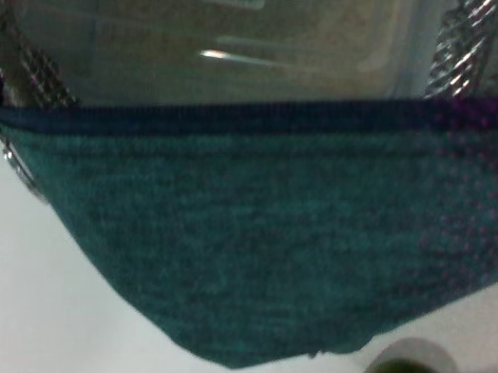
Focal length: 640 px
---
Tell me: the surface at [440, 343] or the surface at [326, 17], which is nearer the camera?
The surface at [326, 17], it seems.
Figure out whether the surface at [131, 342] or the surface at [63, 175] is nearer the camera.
The surface at [63, 175], it seems.
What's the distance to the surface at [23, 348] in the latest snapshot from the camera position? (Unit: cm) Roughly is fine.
The camera is 28 cm from the surface at [23, 348] in the latest snapshot.
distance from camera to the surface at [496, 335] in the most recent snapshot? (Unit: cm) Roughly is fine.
Roughly 22 cm from the viewpoint.
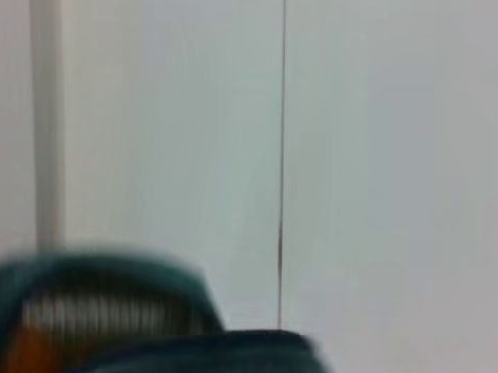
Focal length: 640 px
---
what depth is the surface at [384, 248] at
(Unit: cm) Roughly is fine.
The depth is 48 cm.
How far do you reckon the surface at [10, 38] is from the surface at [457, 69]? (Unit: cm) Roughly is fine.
86 cm or so.
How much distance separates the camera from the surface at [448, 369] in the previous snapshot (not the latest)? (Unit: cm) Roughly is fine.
Roughly 22 cm.
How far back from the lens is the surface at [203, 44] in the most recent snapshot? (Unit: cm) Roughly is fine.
Maybe 67 cm.
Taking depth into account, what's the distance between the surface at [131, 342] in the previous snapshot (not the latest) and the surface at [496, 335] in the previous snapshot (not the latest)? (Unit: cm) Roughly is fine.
The distance is about 14 cm.
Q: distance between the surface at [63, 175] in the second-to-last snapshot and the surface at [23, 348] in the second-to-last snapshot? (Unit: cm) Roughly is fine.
roughly 18 cm
